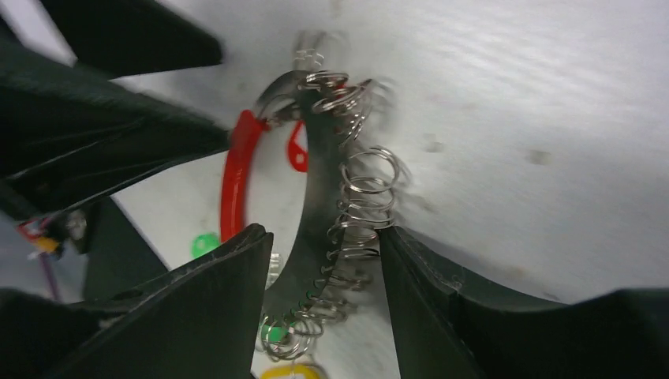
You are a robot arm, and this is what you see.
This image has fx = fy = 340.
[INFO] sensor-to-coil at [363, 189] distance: 15 centimeters
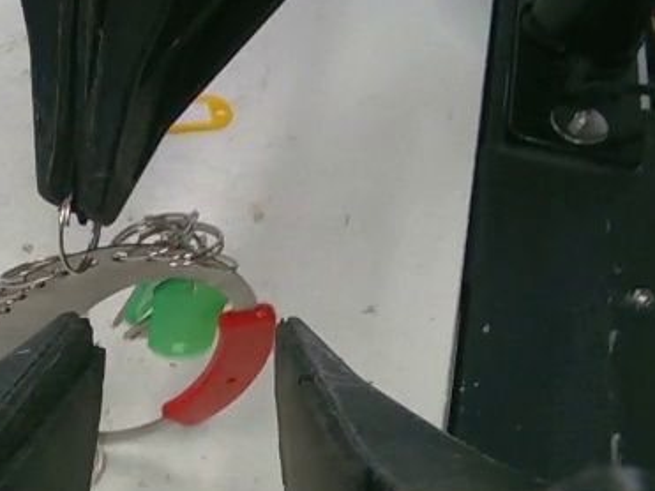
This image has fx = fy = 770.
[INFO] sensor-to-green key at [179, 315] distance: 19 centimeters
